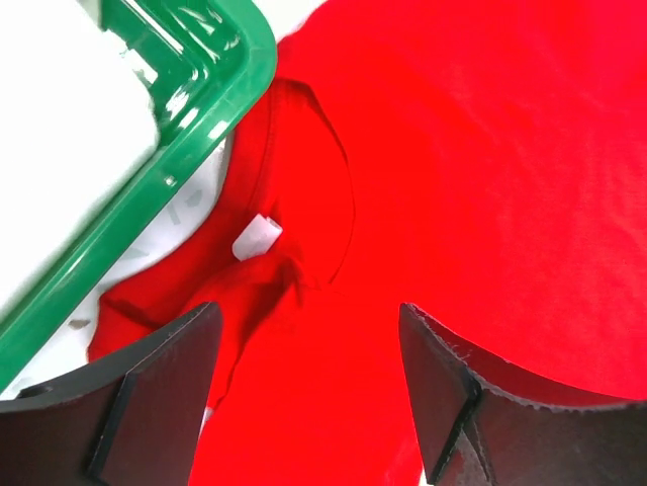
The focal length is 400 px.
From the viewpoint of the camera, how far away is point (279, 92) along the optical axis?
202 mm

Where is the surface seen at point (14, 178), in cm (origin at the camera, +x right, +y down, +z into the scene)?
(-10.1, -2.2, 12.5)

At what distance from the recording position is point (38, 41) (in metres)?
0.121

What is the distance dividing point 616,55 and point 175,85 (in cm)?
31.1

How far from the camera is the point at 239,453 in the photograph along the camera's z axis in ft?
0.776

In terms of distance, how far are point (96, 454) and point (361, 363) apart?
20.6 centimetres

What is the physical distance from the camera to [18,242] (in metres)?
0.129

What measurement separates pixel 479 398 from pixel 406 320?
0.203ft

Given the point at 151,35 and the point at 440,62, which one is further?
the point at 440,62

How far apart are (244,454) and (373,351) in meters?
0.102

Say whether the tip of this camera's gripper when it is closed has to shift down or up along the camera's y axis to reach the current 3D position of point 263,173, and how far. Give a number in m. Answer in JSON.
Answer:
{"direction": "up", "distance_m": 0.062}

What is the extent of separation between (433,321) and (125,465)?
0.088 metres

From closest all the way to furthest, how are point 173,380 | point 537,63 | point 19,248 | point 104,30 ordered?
point 173,380 < point 19,248 < point 104,30 < point 537,63

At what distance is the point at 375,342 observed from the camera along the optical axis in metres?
0.262

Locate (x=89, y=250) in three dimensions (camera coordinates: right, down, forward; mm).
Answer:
(-81, 1, 131)

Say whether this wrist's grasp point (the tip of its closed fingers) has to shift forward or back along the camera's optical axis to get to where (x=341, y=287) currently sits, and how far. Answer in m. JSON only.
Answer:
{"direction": "forward", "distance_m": 0.093}

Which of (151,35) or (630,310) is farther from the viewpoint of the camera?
(630,310)

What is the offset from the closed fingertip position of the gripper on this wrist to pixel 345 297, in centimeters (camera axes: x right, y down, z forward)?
(1.8, 0.7, 9.6)

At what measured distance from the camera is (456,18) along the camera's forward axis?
0.761ft

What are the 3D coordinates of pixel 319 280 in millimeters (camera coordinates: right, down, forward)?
(-6, 20, 234)

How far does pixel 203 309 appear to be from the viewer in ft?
0.440

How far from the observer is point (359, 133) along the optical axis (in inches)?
8.79

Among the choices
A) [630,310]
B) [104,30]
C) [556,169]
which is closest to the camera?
[104,30]

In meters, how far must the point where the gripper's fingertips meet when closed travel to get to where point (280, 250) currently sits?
0.072

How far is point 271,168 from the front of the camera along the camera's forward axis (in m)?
0.203

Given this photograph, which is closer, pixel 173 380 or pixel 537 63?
pixel 173 380

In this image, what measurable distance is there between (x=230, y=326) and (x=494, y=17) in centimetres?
24.4
